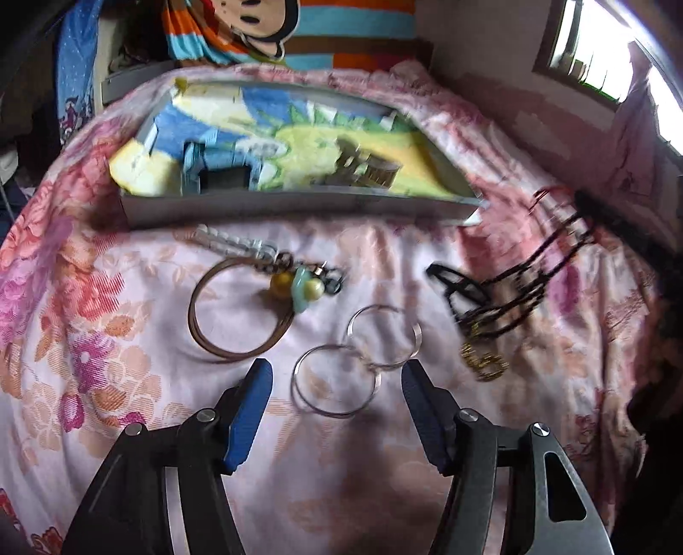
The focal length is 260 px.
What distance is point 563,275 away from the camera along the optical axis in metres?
0.251

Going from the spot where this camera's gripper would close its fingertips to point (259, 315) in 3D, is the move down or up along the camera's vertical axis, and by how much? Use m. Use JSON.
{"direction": "up", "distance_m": 0.025}

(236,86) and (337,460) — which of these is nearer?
(337,460)

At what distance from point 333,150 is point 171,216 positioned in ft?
0.623

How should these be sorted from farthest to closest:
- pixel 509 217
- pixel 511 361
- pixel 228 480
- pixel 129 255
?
1. pixel 509 217
2. pixel 511 361
3. pixel 129 255
4. pixel 228 480

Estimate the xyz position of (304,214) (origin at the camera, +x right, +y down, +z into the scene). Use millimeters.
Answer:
(-25, -63, 192)

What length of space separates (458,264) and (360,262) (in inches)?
4.67

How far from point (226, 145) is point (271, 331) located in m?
0.201

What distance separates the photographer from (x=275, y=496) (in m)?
0.083

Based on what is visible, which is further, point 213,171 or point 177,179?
point 177,179

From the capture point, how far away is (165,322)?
11.6cm

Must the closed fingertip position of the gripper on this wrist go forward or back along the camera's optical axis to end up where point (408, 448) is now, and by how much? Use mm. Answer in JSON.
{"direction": "back", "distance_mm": 28}

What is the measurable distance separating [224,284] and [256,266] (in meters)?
0.024

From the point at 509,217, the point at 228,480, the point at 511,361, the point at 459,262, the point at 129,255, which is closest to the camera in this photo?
the point at 228,480

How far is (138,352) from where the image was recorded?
0.101 meters

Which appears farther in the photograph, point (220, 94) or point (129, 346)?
point (220, 94)

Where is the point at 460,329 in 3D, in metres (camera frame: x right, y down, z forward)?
(0.092, 0.024, 0.180)

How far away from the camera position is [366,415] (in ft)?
0.389

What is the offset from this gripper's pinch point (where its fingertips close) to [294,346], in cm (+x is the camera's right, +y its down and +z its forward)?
(-2.2, -0.9, 0.5)

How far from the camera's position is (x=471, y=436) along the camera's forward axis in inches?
2.49

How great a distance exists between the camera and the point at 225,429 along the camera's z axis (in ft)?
0.224

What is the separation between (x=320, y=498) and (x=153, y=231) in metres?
0.182

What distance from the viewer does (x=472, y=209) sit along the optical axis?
0.837 ft

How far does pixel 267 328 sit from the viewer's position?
136mm

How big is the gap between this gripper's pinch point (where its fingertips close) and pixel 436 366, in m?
0.059

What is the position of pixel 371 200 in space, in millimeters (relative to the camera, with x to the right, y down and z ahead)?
(27, -77, 199)

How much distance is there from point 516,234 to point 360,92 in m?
0.973
